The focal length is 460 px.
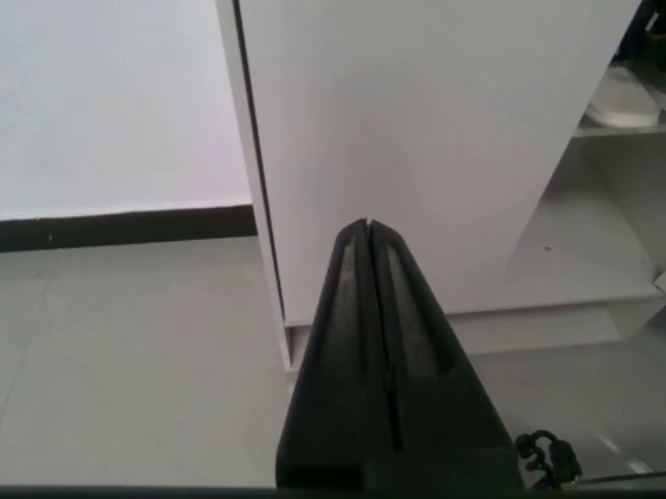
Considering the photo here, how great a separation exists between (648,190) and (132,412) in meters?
0.66

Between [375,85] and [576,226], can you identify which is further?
[576,226]

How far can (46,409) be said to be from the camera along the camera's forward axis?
530 millimetres

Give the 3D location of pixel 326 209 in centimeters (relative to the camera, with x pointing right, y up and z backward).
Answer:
(-0.6, 3.0, -33.8)

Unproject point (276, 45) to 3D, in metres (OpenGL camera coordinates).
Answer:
(-0.031, 0.109, -0.240)

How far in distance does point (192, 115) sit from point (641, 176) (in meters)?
0.54

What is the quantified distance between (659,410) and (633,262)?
0.655 ft

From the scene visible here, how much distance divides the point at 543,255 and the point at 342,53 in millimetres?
372

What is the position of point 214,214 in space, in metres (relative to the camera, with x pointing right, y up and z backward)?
(-0.172, 0.051, -0.645)

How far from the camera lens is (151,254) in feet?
2.18

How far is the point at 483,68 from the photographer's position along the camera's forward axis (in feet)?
0.88

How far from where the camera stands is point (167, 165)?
0.58m

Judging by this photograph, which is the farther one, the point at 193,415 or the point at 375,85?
the point at 193,415

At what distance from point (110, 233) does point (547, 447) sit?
63.9 cm

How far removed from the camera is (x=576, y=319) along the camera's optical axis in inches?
23.58

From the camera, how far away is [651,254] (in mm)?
507

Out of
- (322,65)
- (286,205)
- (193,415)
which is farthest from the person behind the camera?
(193,415)

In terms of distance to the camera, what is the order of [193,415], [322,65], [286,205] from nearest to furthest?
1. [322,65]
2. [286,205]
3. [193,415]

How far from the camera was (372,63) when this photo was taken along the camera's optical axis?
10.05 inches

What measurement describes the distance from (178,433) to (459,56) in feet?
1.60

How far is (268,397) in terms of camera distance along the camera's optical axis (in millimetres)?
545

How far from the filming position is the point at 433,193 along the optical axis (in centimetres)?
34.0

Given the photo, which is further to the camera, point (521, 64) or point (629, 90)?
point (629, 90)
